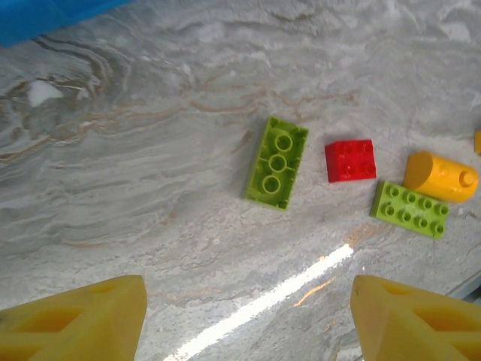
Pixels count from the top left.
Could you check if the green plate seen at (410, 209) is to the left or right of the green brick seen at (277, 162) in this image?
Right
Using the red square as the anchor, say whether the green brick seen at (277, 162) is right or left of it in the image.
Left
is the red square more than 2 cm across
Yes
